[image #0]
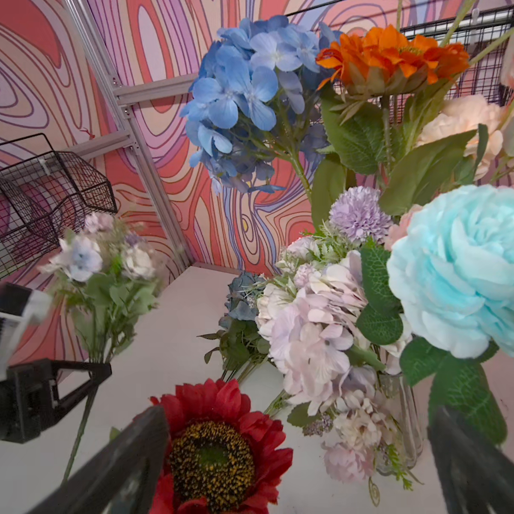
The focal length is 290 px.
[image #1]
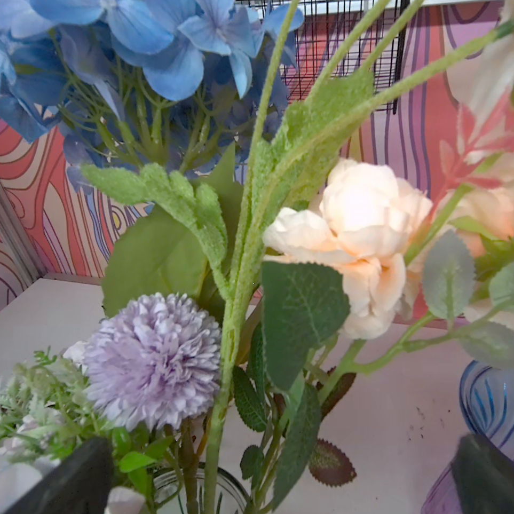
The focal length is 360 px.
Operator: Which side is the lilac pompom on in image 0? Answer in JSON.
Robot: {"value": "right"}
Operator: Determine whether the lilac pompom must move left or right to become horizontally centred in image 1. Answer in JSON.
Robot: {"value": "right"}
